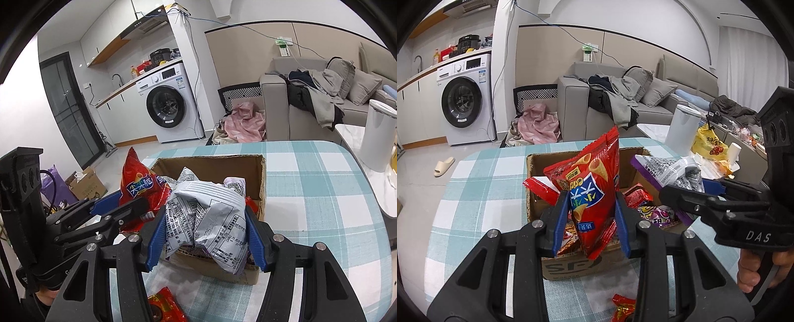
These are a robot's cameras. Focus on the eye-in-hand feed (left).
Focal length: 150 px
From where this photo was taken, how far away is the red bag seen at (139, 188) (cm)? 15 centimetres
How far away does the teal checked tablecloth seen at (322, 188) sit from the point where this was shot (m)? 0.25 metres
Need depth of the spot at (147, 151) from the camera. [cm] 187 centimetres
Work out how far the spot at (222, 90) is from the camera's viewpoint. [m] 1.70 metres
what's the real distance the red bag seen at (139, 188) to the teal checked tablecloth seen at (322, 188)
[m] 0.33 metres
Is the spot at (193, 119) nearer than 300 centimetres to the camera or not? Yes
